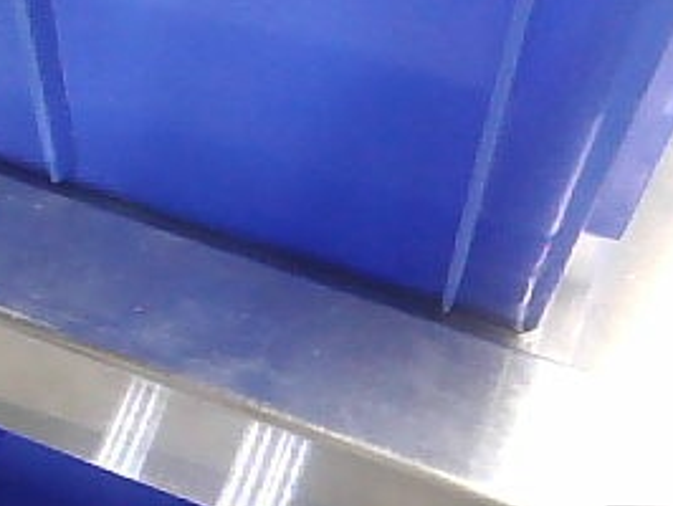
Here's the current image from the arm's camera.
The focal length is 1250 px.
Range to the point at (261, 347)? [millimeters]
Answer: 278 millimeters
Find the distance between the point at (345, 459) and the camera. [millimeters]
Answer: 271 millimeters
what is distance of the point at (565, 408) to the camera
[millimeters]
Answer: 276 millimeters
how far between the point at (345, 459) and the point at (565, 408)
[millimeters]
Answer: 49 millimeters
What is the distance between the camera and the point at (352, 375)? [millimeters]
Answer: 276 millimeters
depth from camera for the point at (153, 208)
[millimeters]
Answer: 306 millimeters
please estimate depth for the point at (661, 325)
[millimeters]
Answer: 307 millimeters
